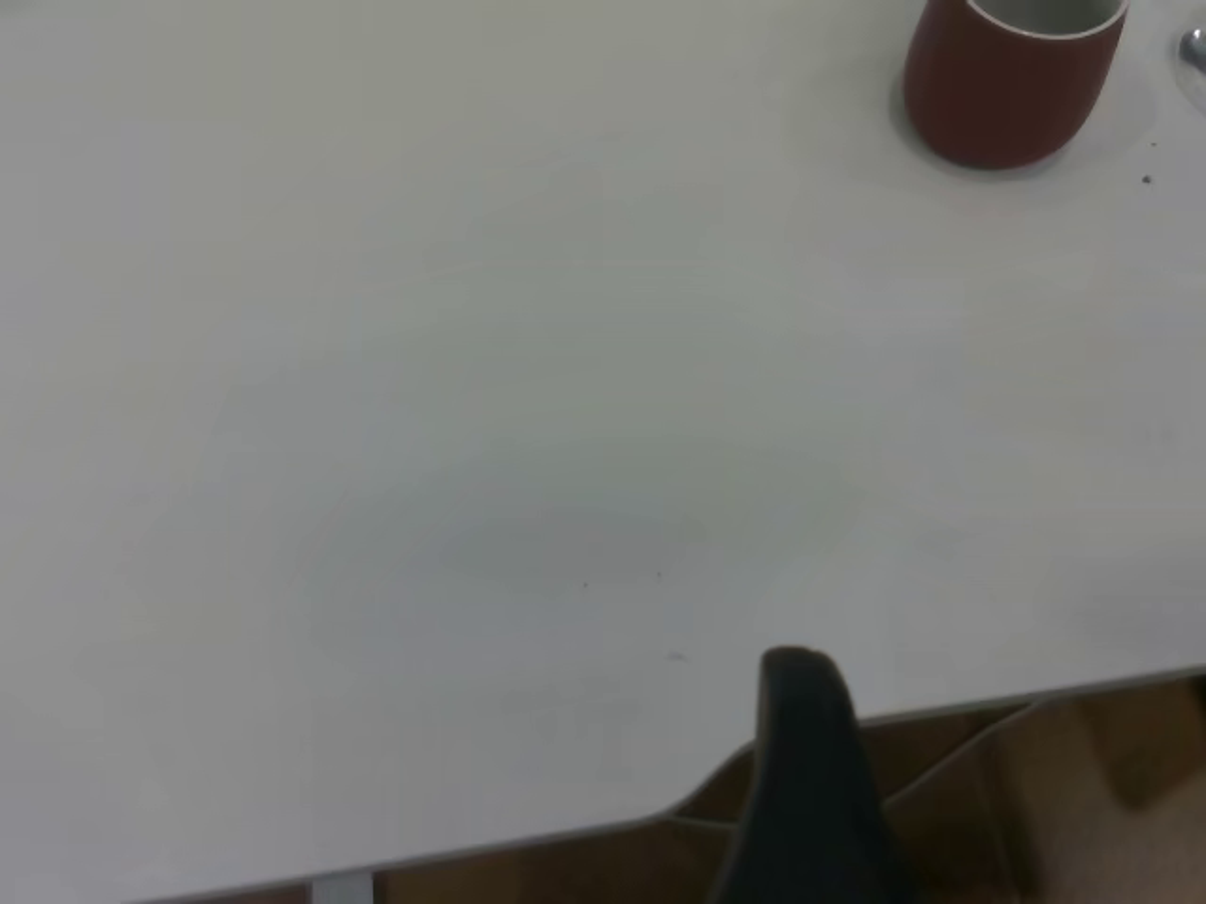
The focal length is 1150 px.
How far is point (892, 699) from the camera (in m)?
0.460
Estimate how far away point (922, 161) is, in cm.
57.3
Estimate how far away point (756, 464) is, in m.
0.501
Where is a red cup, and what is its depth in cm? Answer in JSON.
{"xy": [1003, 74], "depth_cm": 51.0}
